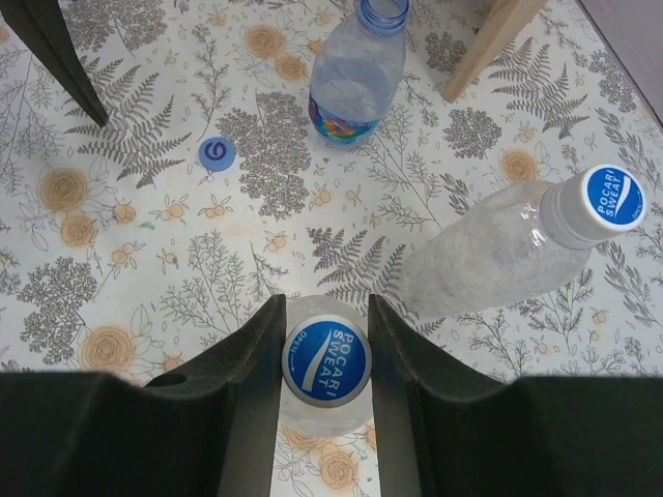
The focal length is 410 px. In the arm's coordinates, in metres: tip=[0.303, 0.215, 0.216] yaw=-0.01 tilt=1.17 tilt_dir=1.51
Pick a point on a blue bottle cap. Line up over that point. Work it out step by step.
Blue bottle cap: at (325, 359)
Spot straight below the gripper: (301, 344)
Error right in the image ~ -0.004 m
Error up in the image ~ -0.021 m
Image right, in the arm's axes = (cos(yaw), sin(yaw)) = (cos(-0.01), sin(-0.01)) = (1.000, -0.010)
Image up, in the arm's axes = (-sin(yaw), cos(yaw)) = (0.010, 1.000)
Move = error right * image right + error up * image up = -0.004 * (1.000, -0.010) + (-0.021) * (0.010, 1.000) = (-0.004, -0.021) m
New position = tip + move = (0.303, 0.215) + (-0.004, -0.021) = (0.299, 0.194) m
Length of the move = sqrt((-0.004)**2 + (-0.021)**2) = 0.021 m
Lined up before the move (within 0.02 m)? 0.021 >= 0.02, so no
